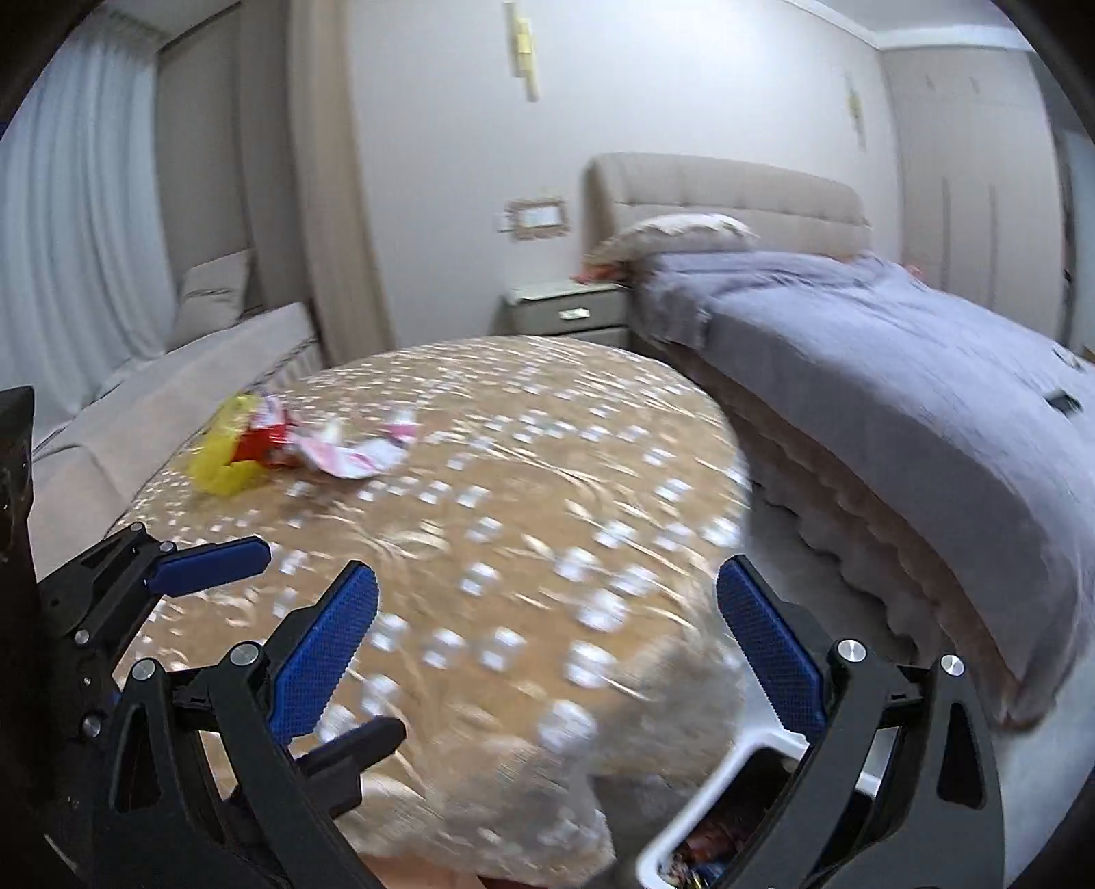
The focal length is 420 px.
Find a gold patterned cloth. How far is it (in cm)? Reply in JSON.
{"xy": [549, 538], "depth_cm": 27.1}
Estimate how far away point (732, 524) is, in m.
0.26
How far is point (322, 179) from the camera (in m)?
1.00
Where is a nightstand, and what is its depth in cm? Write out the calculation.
Location: (590, 313)
Edges: (508, 310), (626, 316)
Size in the image = sqrt((626 - 508)**2 + (316 - 310)**2) = 118 px
Real size ~ 49.3 cm
Distance from the camera = focal length * real size / size in the image = 420 * 49.3 / 118 = 175.5 cm
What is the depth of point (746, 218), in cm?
177.5
